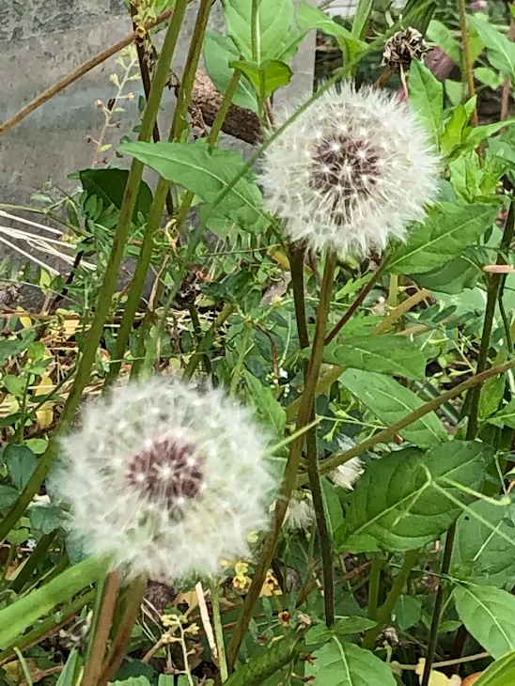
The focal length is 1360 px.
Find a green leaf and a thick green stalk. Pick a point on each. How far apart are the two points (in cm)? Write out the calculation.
Green leaf: at (412, 496), depth ≈ 32.6 cm
Thick green stalk: at (289, 464), depth ≈ 30.2 cm
Gap across the image ≈ 3.1 cm
Depth gap = 32.6 − 30.2 = 2.4 cm
Distance = √(gap across the image² + depth gap²) = √(3.1² + 2.4²) = 3.9 cm
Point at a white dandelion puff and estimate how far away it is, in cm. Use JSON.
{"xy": [166, 480], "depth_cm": 26.1}
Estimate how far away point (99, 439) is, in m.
0.285
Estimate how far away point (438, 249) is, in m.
0.295
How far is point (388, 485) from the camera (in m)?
0.330
